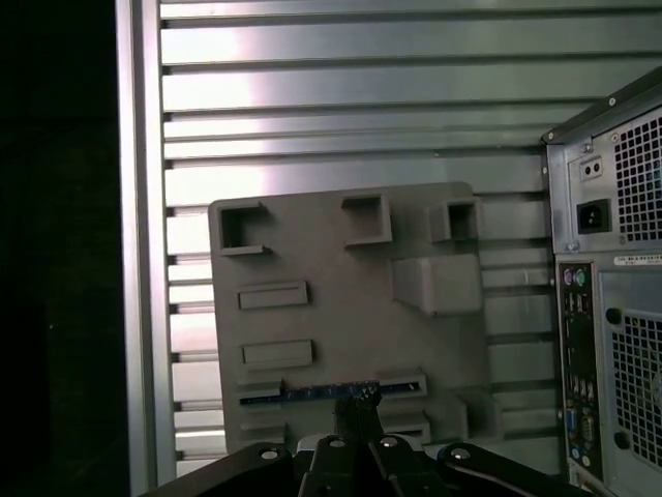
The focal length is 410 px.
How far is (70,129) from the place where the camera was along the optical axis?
3.715 feet

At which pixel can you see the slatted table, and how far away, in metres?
(363, 83), 0.345 metres

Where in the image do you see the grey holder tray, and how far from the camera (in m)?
(341,300), 0.330 m

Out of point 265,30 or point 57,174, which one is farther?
point 57,174

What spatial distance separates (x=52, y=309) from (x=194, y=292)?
1.032 m

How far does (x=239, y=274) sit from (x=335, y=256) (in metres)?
0.079

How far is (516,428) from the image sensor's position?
13.30 inches

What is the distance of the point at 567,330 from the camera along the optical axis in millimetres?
321

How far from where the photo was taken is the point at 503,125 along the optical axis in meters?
0.347

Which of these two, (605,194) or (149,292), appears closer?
(605,194)

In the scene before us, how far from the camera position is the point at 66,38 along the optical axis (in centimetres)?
113.6

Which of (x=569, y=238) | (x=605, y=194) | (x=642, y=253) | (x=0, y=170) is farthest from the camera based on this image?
(x=0, y=170)

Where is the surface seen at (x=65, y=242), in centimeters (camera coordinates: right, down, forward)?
(-73.7, -2.8, 112.5)

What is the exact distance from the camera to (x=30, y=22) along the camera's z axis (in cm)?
113.5

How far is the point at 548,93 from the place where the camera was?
1.145ft

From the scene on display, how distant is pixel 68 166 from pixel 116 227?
0.714 feet

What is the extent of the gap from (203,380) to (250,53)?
0.900 ft

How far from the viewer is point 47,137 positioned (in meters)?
1.129

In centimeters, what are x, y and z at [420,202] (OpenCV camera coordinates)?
(7.3, -4.1, 33.6)
